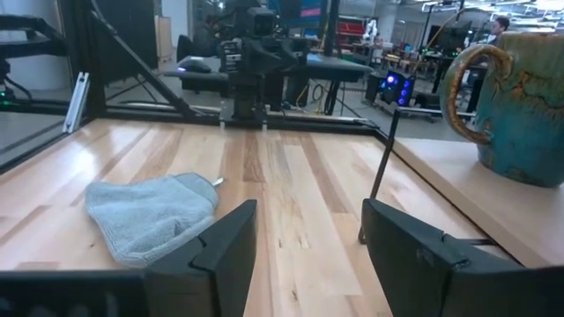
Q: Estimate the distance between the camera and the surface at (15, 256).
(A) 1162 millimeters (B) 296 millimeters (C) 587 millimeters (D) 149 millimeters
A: B
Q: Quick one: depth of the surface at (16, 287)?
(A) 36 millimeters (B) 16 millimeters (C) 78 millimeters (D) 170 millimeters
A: A
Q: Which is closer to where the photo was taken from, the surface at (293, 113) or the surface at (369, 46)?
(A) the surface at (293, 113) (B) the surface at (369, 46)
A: A
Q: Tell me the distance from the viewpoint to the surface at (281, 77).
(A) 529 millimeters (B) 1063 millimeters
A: B
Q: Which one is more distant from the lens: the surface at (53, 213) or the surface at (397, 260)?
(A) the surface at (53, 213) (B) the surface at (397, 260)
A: A
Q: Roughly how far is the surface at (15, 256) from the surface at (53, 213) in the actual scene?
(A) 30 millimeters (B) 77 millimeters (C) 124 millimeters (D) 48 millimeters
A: B
